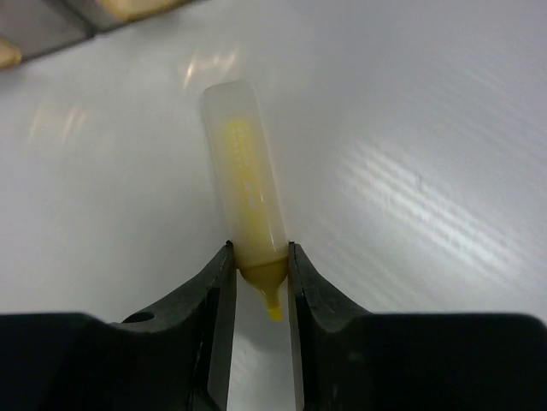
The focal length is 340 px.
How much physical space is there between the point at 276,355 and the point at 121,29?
0.171m

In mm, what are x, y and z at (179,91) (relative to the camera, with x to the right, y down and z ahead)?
(-45, -55, 158)

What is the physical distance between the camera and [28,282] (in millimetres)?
165

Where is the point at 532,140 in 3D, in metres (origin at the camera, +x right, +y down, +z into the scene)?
(0.112, -0.029, 0.145)

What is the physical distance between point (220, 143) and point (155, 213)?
0.047 meters

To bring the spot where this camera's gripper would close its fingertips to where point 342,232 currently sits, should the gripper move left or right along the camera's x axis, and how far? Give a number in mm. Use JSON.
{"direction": "right", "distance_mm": 35}

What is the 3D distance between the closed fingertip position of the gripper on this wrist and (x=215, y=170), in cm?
4.1

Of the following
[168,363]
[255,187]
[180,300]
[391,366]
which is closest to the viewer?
[391,366]

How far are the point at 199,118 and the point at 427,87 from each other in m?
0.104

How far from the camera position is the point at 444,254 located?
0.488 ft

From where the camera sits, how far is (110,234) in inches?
6.36

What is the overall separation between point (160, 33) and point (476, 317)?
0.173m

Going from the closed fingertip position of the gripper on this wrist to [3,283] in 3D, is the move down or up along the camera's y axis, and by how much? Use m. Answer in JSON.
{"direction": "down", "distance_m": 0.019}

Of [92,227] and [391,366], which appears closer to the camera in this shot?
[391,366]

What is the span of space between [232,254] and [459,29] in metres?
0.139

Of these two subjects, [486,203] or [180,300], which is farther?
[486,203]

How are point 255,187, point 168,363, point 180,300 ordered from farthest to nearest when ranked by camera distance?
1. point 255,187
2. point 180,300
3. point 168,363

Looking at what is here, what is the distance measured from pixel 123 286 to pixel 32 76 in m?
0.112

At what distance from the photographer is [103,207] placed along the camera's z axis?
162 mm

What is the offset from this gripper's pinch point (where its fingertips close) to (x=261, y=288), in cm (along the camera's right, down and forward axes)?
(0.0, 1.5, -0.5)

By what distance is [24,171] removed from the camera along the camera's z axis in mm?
165

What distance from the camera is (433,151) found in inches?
5.86

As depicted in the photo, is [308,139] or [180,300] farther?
[308,139]

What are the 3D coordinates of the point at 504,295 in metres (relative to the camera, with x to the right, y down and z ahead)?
(0.101, 0.039, 0.147)

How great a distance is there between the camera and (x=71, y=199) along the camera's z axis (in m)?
0.163

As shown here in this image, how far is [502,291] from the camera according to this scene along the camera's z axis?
14.7 centimetres

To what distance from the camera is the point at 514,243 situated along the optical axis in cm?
14.6
